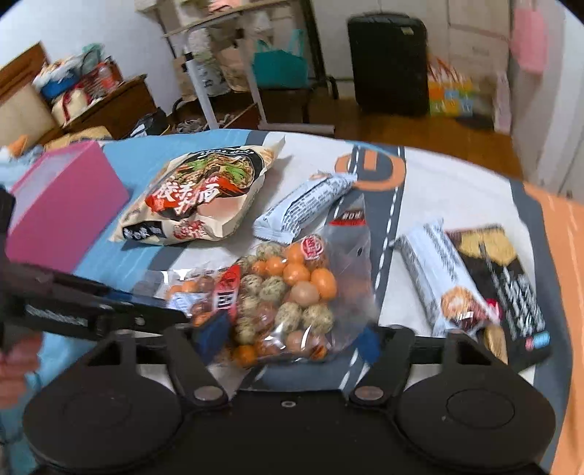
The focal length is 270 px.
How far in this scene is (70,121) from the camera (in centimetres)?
78.2

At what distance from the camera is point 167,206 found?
236 millimetres

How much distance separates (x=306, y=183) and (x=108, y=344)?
0.670ft

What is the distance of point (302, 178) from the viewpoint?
0.28m

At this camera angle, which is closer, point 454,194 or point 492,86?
point 454,194

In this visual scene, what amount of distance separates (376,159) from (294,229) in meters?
0.14

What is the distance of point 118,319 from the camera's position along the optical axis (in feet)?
0.40

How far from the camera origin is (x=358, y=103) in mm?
1212

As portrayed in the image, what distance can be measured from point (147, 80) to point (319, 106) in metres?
1.11

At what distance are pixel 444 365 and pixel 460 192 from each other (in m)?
0.22

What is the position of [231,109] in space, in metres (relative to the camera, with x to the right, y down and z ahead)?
(-0.352, -0.903, 1.514)

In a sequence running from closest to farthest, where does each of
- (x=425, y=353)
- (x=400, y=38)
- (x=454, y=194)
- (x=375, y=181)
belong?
(x=425, y=353), (x=454, y=194), (x=375, y=181), (x=400, y=38)

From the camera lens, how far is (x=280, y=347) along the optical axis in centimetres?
13.8

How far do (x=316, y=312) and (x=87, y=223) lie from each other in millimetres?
327

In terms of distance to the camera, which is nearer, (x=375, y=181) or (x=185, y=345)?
(x=185, y=345)

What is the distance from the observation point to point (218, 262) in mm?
227

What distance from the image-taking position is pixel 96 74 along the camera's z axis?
0.93 metres

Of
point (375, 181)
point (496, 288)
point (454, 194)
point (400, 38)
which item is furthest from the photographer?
point (400, 38)

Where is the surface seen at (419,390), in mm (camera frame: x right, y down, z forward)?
(31, 32, 52)

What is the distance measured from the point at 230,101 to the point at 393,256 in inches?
67.74

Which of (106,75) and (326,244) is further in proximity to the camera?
(106,75)

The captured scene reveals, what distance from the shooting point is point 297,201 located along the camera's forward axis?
219 millimetres

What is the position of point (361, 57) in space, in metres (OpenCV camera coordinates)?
(0.345, -0.910, 0.988)
